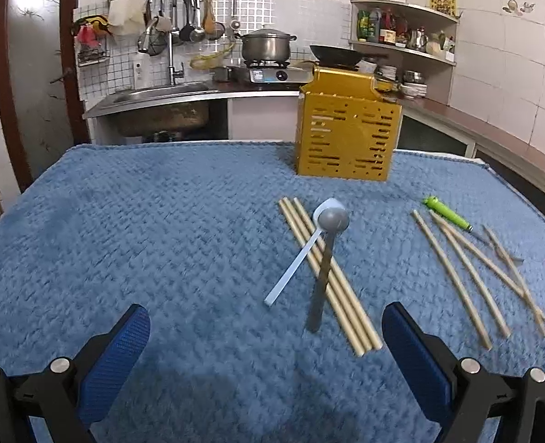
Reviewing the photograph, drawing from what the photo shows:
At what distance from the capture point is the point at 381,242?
30.7 cm

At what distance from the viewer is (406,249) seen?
0.30 m

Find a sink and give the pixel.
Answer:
(168,93)

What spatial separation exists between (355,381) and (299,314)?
0.07 m

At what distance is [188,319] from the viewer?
0.21m

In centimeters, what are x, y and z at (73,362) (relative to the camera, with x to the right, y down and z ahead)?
(-5.8, 4.1, 6.0)

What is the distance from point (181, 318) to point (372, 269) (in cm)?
18.6

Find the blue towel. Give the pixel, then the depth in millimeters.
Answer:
[127, 256], 265 millimeters

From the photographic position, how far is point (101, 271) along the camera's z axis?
0.24 meters

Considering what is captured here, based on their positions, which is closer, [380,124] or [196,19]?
[380,124]

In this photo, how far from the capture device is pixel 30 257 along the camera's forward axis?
0.24m

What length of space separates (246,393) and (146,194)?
0.30 metres

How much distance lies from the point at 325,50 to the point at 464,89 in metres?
0.97

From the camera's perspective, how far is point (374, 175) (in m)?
0.44

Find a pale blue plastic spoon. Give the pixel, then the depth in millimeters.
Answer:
(296,265), 261 millimeters

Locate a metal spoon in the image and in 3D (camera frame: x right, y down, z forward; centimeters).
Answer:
(325, 256), at (5.3, 3.5, 27.6)

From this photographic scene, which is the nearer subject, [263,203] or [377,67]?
[263,203]

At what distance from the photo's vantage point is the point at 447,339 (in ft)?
0.65

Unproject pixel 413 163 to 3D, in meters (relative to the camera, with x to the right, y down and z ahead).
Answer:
(0.295, -0.122, 0.532)

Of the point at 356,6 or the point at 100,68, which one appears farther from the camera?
the point at 356,6

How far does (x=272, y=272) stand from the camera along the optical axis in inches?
10.32

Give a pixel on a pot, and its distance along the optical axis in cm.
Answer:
[267, 45], 117.4 cm
